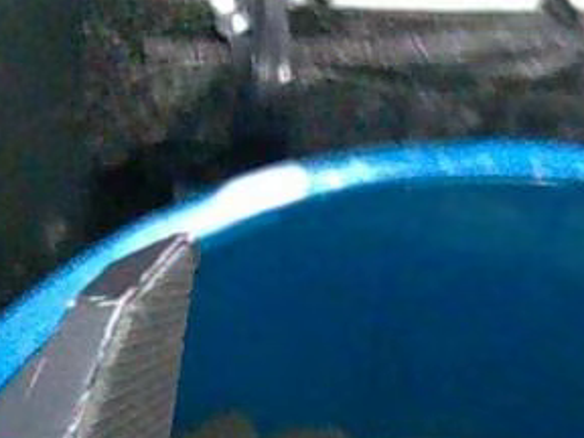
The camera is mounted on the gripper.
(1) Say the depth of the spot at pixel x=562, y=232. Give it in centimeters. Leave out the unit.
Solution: 25.3
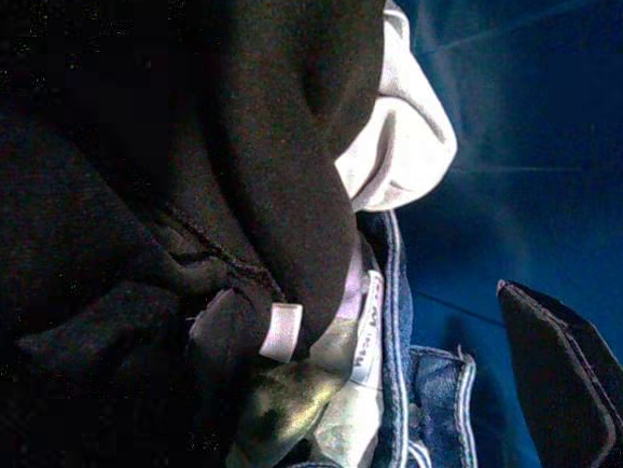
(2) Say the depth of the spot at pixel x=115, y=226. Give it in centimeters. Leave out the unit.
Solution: 8.7
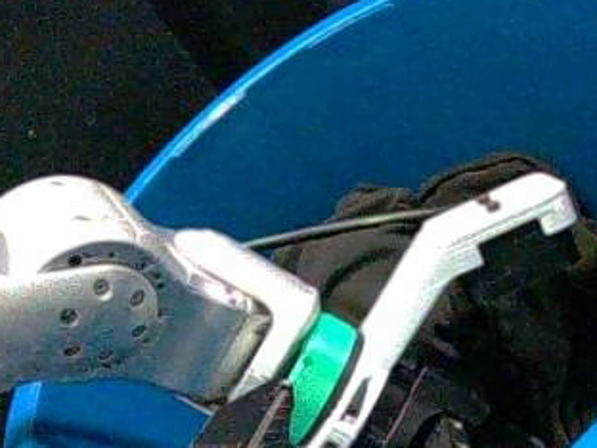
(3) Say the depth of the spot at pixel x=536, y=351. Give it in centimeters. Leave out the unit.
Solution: 28.3
